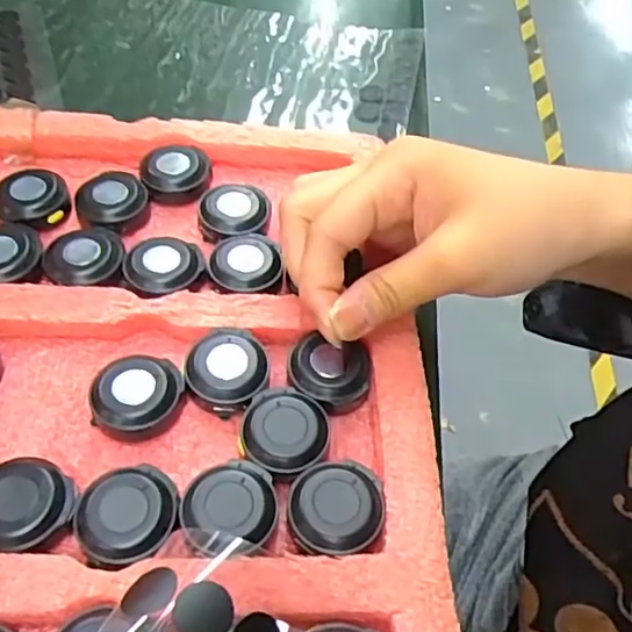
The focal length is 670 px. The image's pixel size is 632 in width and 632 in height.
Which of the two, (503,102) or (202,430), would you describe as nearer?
(202,430)

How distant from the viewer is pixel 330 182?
0.24 m

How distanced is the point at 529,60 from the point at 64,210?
5.939 feet

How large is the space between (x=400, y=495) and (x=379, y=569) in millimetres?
24

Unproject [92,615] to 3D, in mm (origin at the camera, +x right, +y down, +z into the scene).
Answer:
(-61, 82, 183)

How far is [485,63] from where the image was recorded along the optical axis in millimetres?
1791

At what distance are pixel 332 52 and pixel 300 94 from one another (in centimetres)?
4.6

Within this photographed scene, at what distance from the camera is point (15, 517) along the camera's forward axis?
193mm

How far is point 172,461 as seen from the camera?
0.22 meters

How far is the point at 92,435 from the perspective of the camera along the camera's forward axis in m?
0.22

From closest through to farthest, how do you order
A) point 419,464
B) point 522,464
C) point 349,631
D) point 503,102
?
point 349,631 < point 419,464 < point 522,464 < point 503,102

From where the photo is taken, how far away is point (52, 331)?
0.802 feet

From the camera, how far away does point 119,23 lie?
405 mm

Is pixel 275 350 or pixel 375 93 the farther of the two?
pixel 375 93

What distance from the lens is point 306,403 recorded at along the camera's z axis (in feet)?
0.73

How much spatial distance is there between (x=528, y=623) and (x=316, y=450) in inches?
4.29

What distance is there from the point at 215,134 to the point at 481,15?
1.91 metres

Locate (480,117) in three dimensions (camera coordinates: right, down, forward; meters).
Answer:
(0.408, -0.492, 1.662)

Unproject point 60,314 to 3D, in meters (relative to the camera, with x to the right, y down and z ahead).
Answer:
(-0.091, -0.001, 0.239)

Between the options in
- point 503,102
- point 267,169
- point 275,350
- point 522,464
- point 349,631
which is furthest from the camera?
point 503,102

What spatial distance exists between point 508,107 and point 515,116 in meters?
0.04

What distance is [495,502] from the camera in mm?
407
